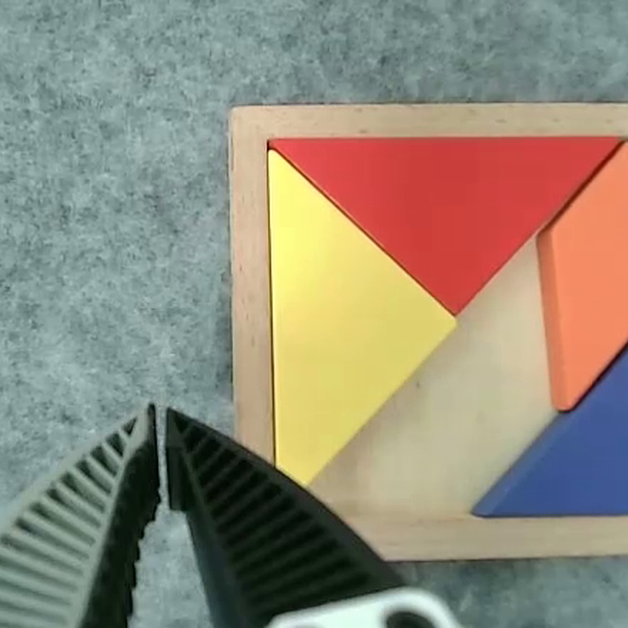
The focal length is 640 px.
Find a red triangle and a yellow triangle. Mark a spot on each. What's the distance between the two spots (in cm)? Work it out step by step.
Red triangle: at (450, 206), depth ≈ 17.2 cm
Yellow triangle: at (356, 324), depth ≈ 16.9 cm
Offset across the image ≈ 4.1 cm
Depth offset = 17.2 - 16.9 = 0.3 cm
Straight-line distance = sqrt(offset across the image^2 + depth offset^2) = sqrt(4.1^2 + 0.3^2) = 4.1 cm
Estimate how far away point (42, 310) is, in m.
0.18
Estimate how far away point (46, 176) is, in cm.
18.2
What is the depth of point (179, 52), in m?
0.19
